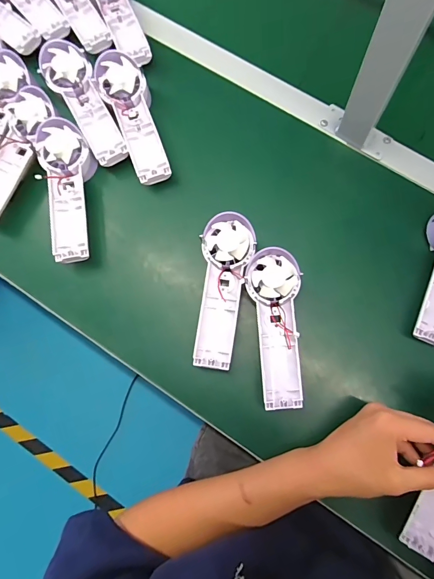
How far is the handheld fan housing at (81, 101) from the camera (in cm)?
45.4
